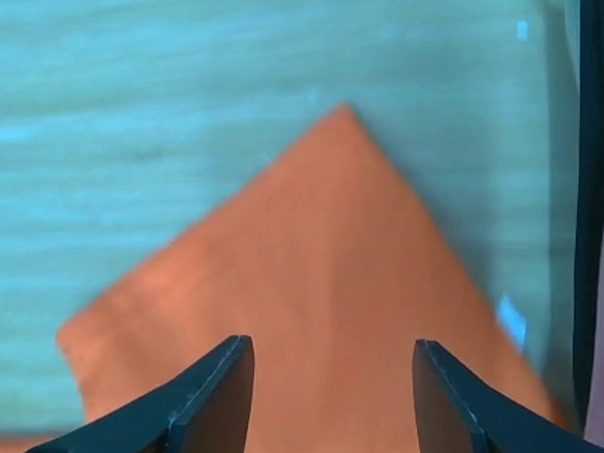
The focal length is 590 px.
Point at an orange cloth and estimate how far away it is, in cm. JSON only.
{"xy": [326, 262], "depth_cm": 20.9}
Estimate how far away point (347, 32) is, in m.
0.20
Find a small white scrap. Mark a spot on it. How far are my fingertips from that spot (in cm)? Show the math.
Where the fingertips would meet: pixel (329, 354), depth ≈ 14.9 cm
Small white scrap: pixel (512, 320), depth ≈ 19.2 cm
Ahead = object depth - fingertip depth = 19.2 - 14.9 = 4.3 cm
Right of the fingertips ≈ 5.9 cm
Down from the fingertips ≈ -0.6 cm
Straight-line distance = √(ahead² + right² + down²) = √(4.3² + 5.9² + (-0.6)²) = 7.3 cm
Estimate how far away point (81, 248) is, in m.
0.24
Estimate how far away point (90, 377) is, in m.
0.24
